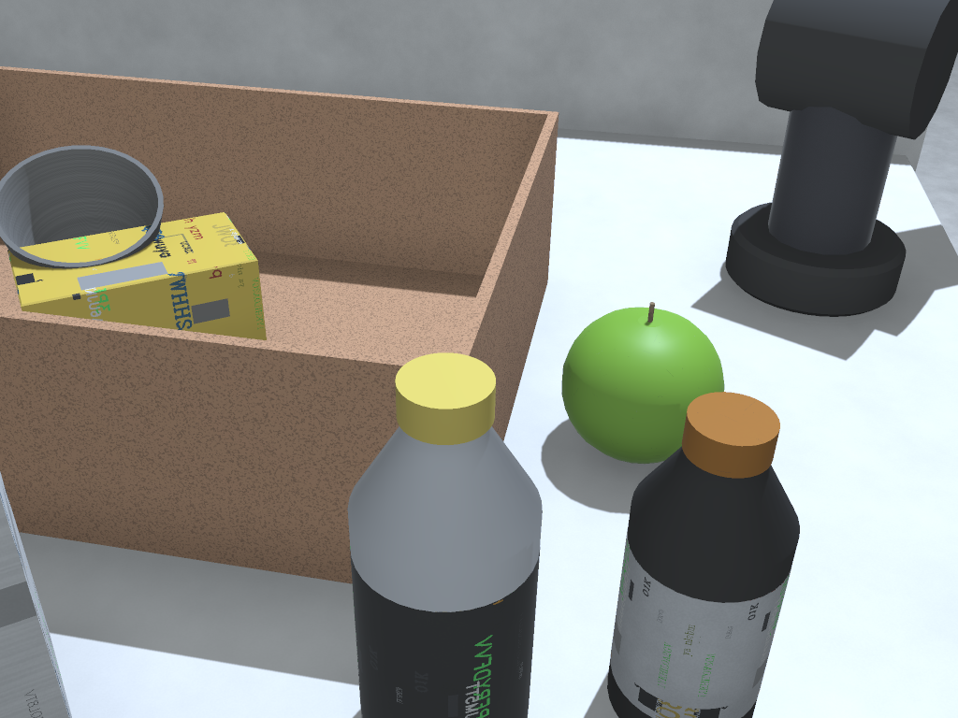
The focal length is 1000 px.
(1) The bottle seen at 444,554 — depth?
A. 5.7 in
B. 24.3 in
C. 50.4 in
D. 11.7 in
Solution: D.
(2) I'm trying to figure out how much farther back the spot at 576,200 is than the spot at 791,482. Any idea?
A. 11.5 in
B. 51.2 in
C. 18.9 in
D. 31.1 in
Solution: A.
(3) Between the spot at 246,81 and the spot at 703,698, what's closest to the camera?
A. the spot at 246,81
B. the spot at 703,698
Solution: B.
(4) Would you say the spot at 639,643 lies more than 9 in from where the camera is?
A. No
B. Yes
Solution: B.
(5) Depth check: which is nearer the camera, the spot at 166,235 or the spot at 345,472?
A. the spot at 345,472
B. the spot at 166,235
Solution: A.
(6) I need the actual distance from the bottle seen at 444,554 to the spot at 703,698, not the on-screen one.
A. 2.3 in
B. 5.0 in
C. 10.6 in
Solution: B.
